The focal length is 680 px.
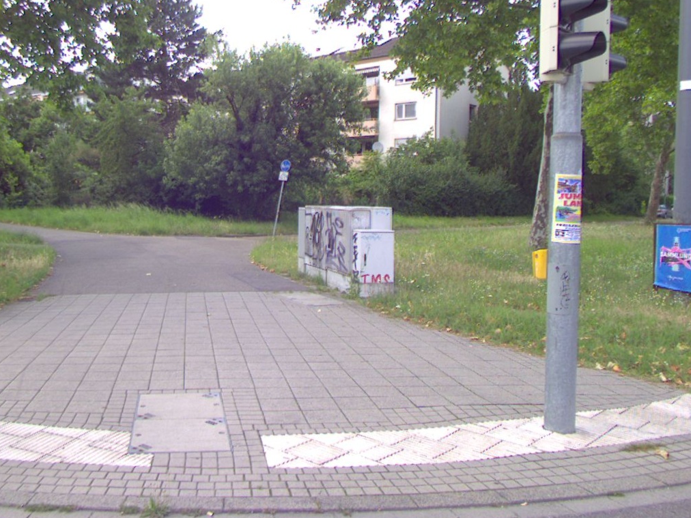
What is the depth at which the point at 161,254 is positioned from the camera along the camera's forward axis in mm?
17711

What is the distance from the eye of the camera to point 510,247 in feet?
68.6

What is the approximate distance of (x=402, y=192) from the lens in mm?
42389

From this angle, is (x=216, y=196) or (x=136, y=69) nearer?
(x=216, y=196)

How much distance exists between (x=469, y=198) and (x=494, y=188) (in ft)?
11.0

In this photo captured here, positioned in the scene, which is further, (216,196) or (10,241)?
(216,196)

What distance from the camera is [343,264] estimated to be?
38.6ft

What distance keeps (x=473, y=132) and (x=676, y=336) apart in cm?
4555

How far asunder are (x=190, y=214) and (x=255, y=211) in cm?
406

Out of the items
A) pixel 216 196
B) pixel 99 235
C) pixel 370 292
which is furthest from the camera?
pixel 216 196

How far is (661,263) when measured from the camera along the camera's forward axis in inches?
411

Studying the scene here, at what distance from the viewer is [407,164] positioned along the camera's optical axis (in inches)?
1608

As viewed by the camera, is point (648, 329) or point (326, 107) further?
point (326, 107)

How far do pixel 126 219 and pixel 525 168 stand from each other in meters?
32.4

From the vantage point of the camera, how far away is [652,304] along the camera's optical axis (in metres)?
9.20

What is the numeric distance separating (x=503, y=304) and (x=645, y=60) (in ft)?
52.9

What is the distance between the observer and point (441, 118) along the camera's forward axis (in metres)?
52.7

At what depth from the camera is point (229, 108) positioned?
2885cm

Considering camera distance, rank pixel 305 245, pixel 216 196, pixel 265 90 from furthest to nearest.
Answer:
pixel 216 196, pixel 265 90, pixel 305 245

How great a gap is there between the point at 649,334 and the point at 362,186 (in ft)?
143

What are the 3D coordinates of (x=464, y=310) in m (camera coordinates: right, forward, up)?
(1.45, 9.01, -0.60)

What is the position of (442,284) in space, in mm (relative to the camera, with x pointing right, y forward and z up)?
(1578, 11885, -390)

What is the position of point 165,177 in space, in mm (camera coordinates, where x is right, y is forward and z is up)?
(-8505, 31190, 3674)
